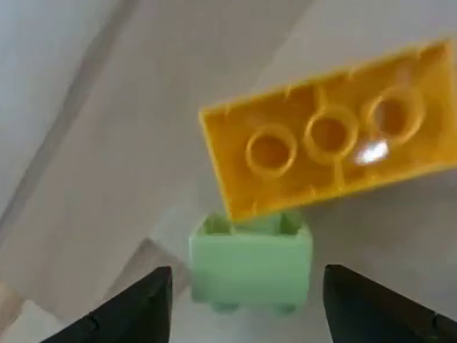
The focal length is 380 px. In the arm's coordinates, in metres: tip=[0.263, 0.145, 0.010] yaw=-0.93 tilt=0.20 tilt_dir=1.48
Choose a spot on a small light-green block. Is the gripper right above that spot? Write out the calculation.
Small light-green block: at (251, 263)
Where the gripper would land: (251, 280)
Gap right in the picture ≈ 0.000 m
Gap up in the picture ≈ 0.009 m
Picture right, in the arm's axes = (cos(yaw), sin(yaw)) = (cos(-0.93), sin(-0.93)) = (0.598, -0.802)
Picture up, in the arm's axes = (-sin(yaw), cos(yaw)) = (0.802, 0.598)
Move = gap right × picture right + gap up × picture up = 0.000 × (0.598, -0.802) + 0.009 × (0.802, 0.598) = (0.007, 0.005) m
New position = tip + move = (0.263, 0.145) + (0.007, 0.005) = (0.270, 0.150) m
Distance to move = √(0.007² + 0.005²) = 0.009 m
Lined up (within 0.02 m)? 0.009 < 0.02, so yes
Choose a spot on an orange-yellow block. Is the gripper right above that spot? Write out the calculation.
Orange-yellow block: at (342, 129)
Where the gripper would land: (251, 280)
Gap right in the picture ≈ 0.023 m
Gap up in the picture ≈ 0.043 m
Picture right, in the arm's axes = (cos(yaw), sin(yaw)) = (cos(-0.93), sin(-0.93)) = (0.598, -0.802)
Picture up, in the arm's axes = (-sin(yaw), cos(yaw)) = (0.802, 0.598)
Move = gap right × picture right + gap up × picture up = 0.023 × (0.598, -0.802) + 0.043 × (0.802, 0.598) = (0.048, 0.007) m
New position = tip + move = (0.263, 0.145) + (0.048, 0.007) = (0.311, 0.152) m
Distance to move = √(0.048² + 0.007²) = 0.049 m
Lined up (within 0.02 m)? 0.049 ≥ 0.02, so no
